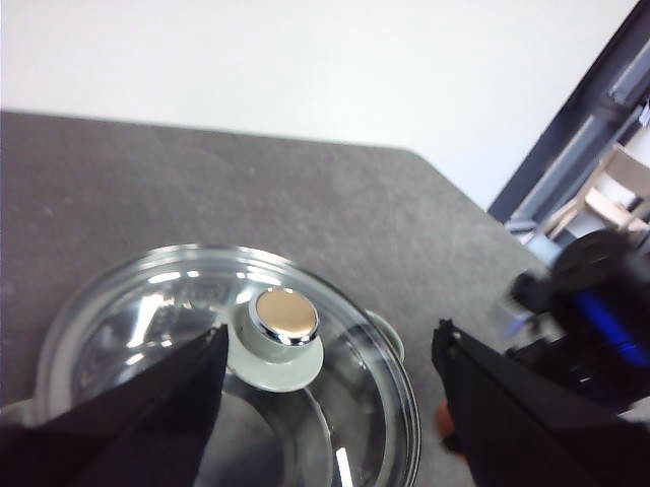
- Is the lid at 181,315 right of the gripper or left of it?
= left
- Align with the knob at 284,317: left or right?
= left
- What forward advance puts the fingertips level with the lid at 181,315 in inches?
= 8.0
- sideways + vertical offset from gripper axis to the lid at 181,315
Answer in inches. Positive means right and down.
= [-4.6, 4.2]
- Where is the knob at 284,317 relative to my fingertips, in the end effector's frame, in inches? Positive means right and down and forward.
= [-1.1, 2.6, 5.0]
